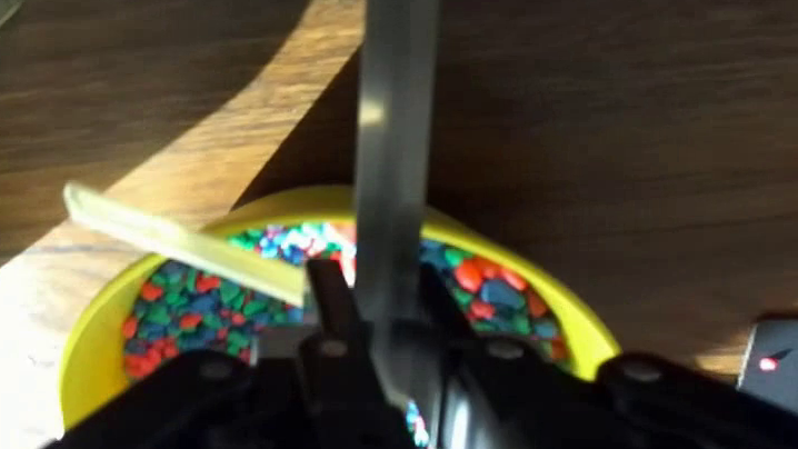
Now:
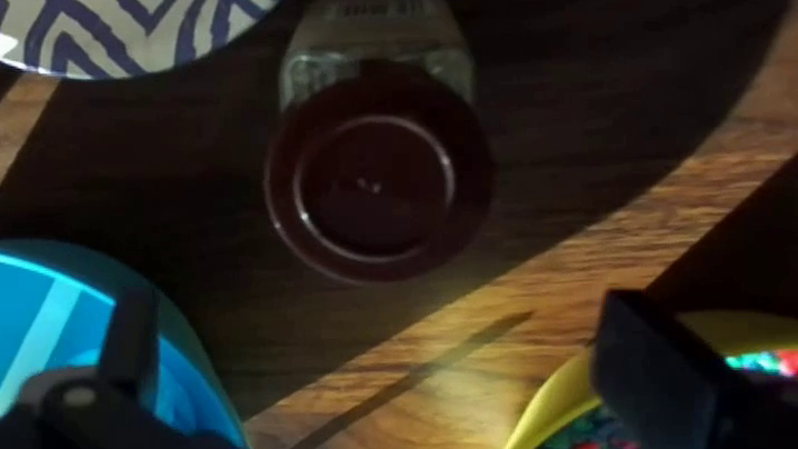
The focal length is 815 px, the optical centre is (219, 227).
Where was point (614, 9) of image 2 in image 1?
out of view
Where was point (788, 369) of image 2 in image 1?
[343, 245]
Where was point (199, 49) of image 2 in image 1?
out of view
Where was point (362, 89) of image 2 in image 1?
out of view
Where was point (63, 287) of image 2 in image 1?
out of view
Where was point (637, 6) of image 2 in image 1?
out of view
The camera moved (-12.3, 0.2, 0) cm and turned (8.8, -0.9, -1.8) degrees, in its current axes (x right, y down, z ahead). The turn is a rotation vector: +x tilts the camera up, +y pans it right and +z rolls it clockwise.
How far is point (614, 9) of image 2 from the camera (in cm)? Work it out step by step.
In image 1: out of view, so can't triangulate
Estimated depth: about 23.7 cm
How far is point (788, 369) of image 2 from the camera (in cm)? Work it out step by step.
In image 1: (343, 245)
Lens distortion: small
Corrected for the turn = (343, 245) rotated by (-8.8, 0.9, 1.8) degrees = (356, 376)
Parallax in x = 356 - 788 = -432 px
Pixels from centre = 356 - 219 = 137 px
Depth = (focal length * move right - pixels from centre * move ahead) / parallax = (815 * (-12.3) - 137 * 0) / (-432) = (-10024.5 - 0) / (-432) = -10024.5 / (-432) = 23.2 cm
